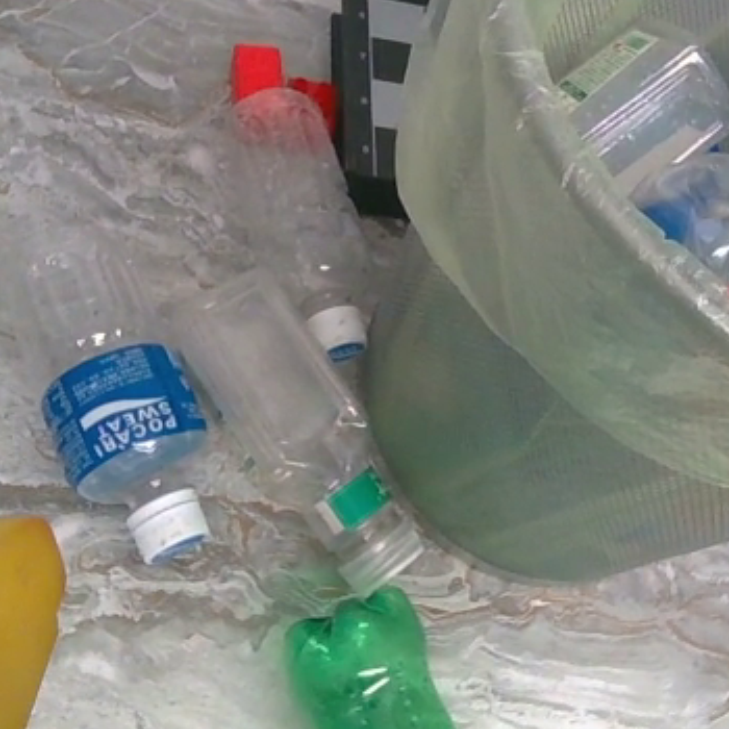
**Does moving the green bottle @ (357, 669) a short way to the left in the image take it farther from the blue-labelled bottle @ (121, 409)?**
no

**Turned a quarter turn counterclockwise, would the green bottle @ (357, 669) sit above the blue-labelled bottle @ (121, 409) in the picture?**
yes

